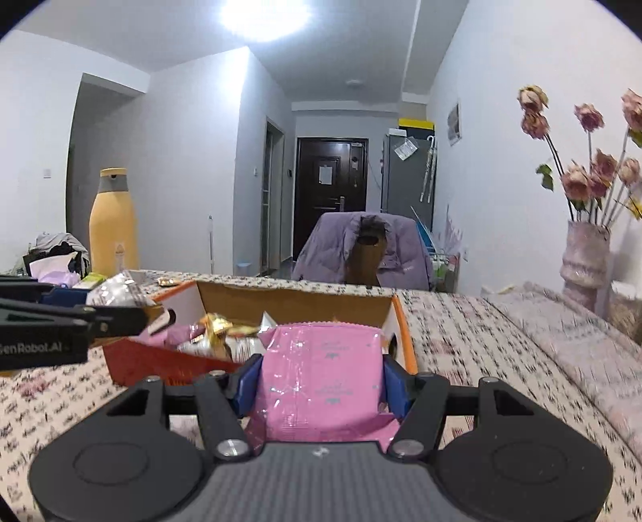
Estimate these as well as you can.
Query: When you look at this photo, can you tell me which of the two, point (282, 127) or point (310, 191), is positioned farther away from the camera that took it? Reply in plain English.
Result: Ranking point (282, 127) and point (310, 191) by depth, the farther comes out as point (310, 191).
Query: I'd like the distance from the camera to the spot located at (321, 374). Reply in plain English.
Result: The spot located at (321, 374) appears at a camera distance of 0.13 meters.
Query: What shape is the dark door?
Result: Tall rectangle
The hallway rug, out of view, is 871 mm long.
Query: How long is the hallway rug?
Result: 871 mm
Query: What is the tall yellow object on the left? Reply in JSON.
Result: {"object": "bottle"}
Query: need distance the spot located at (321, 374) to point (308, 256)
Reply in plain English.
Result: Point (308, 256) lies at a distance from the spot located at (321, 374) of about 1.21 meters.
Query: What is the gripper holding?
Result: It is holding a pink, shiny wrapped packet between its jaws.
